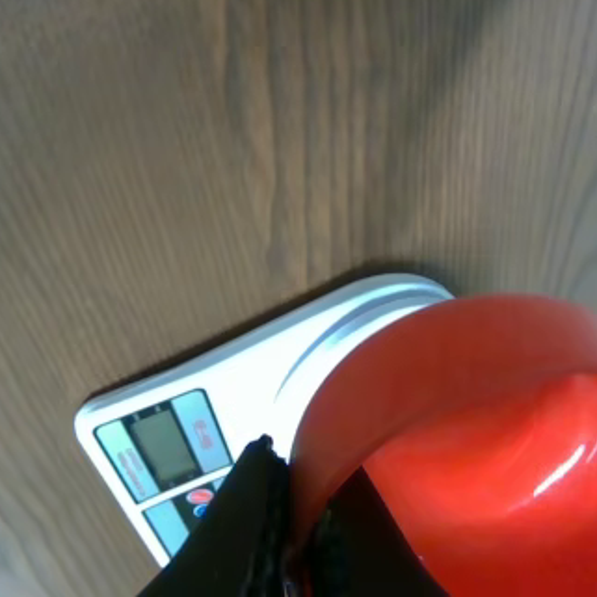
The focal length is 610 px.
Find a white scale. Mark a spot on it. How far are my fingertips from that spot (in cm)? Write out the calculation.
Where the fingertips would meet: at (294, 477), depth ~ 9.5 cm
White scale: at (166, 430), depth ~ 29.5 cm
Ahead = object depth - fingertip depth = 29.5 - 9.5 = 20.0 cm
Right of the fingertips ~ -6.5 cm
Down from the fingertips ~ 4.8 cm
Distance = sqrt(ahead**2 + right**2 + down**2) = sqrt(20.0**2 + (-6.5)**2 + 4.8**2) = 21.6 cm
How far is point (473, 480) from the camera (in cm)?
11.3
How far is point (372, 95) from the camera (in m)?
0.277
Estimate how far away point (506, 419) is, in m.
0.110
